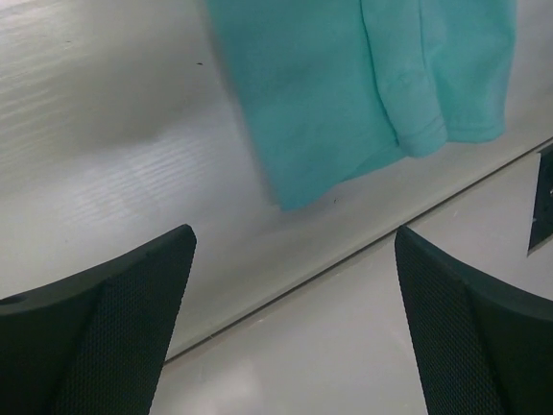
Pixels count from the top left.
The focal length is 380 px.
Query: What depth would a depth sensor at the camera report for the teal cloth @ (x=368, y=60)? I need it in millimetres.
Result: I'd say 212 mm.
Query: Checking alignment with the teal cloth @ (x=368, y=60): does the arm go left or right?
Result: The teal cloth @ (x=368, y=60)? right.
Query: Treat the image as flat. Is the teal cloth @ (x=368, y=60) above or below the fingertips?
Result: The teal cloth @ (x=368, y=60) appears above the fingertips in the image.
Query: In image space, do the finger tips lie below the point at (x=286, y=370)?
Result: No.
